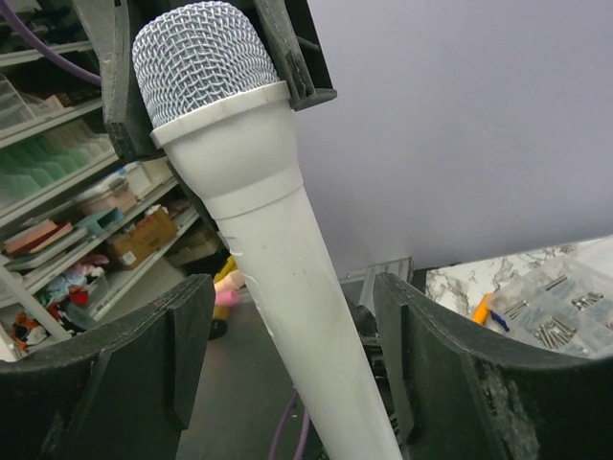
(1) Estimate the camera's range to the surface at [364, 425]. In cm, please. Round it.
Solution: 15cm.
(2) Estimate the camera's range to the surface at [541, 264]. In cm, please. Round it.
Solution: 58cm.
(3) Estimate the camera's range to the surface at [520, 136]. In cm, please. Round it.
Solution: 58cm.
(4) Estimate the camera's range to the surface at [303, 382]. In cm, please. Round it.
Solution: 15cm.
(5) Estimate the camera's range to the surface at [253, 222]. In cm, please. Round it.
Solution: 13cm.
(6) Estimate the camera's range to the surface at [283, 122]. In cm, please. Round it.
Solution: 12cm.
